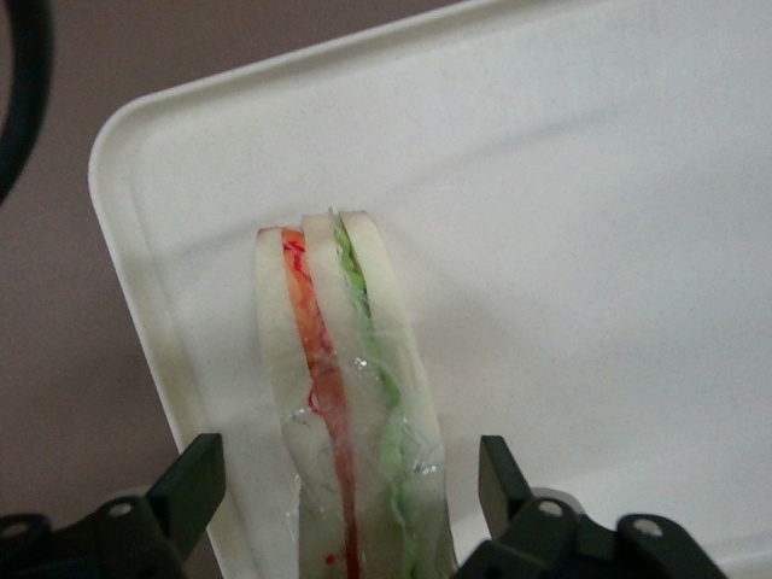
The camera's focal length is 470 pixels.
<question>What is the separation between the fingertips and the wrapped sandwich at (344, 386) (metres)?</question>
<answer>About 0.028m.</answer>
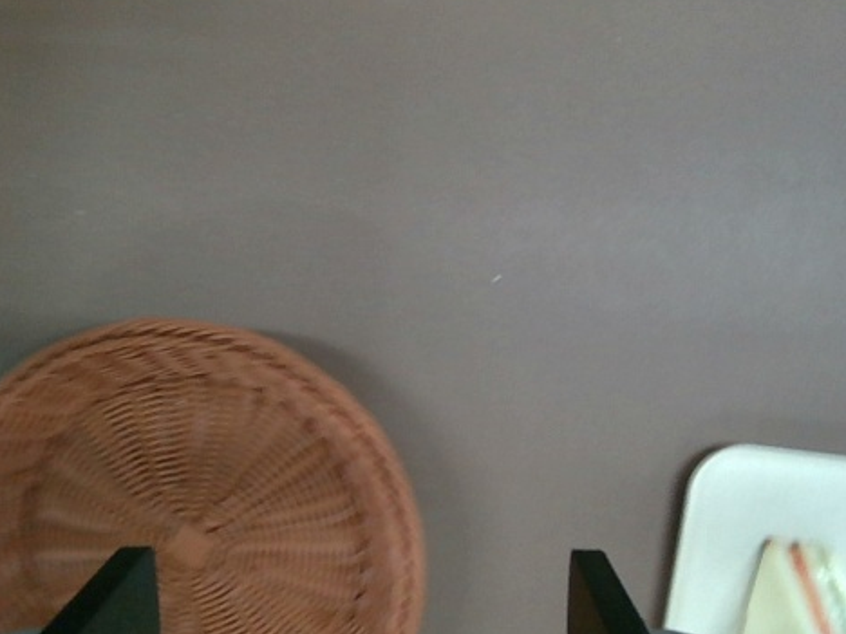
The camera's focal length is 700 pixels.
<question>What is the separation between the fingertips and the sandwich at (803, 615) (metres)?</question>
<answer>About 0.414m.</answer>
